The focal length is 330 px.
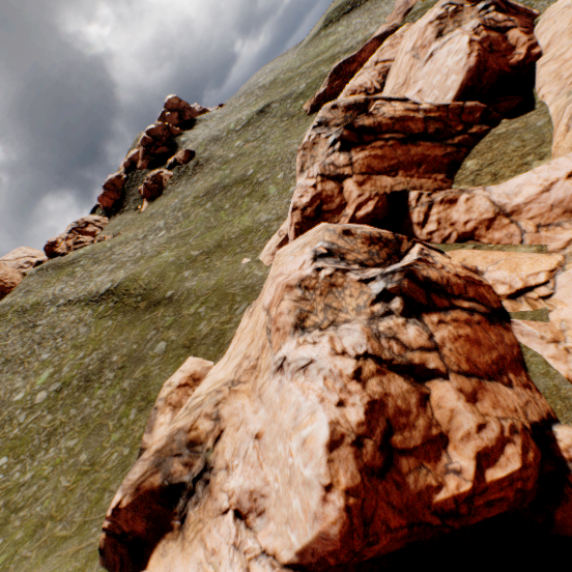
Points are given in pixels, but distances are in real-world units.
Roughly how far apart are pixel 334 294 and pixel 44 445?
88.1ft

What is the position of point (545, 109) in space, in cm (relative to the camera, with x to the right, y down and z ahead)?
(1720, -1166, 2220)

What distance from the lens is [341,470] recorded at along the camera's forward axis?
8.55 meters

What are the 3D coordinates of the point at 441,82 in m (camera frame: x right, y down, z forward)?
(12.63, -16.43, 27.32)

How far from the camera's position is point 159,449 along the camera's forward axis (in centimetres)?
1680

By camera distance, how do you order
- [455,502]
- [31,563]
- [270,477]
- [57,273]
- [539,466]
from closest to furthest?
1. [455,502]
2. [539,466]
3. [270,477]
4. [31,563]
5. [57,273]

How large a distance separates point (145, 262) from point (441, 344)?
118ft

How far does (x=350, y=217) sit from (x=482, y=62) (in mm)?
15476

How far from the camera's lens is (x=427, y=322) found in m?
12.1

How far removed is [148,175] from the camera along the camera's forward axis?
61.9 metres

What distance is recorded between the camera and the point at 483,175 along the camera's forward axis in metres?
21.3

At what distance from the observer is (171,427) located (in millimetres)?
17535

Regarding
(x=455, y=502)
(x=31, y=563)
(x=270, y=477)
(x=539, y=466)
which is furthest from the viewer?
(x=31, y=563)

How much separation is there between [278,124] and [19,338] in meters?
45.7

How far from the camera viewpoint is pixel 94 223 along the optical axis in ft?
210

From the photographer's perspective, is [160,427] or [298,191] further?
[298,191]

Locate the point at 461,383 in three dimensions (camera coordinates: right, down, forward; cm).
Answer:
(574, 321, 1063)

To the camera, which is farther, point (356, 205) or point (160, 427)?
point (356, 205)

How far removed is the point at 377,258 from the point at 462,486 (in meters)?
9.93

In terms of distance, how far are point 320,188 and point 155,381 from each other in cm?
1891

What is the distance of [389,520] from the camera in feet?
28.1

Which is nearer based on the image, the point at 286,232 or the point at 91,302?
the point at 286,232

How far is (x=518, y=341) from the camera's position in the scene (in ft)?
45.1
